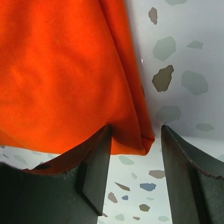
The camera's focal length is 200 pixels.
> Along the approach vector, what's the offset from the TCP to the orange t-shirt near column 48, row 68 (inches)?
0.5 inches.
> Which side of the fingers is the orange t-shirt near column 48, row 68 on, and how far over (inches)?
Left 2.1 inches.
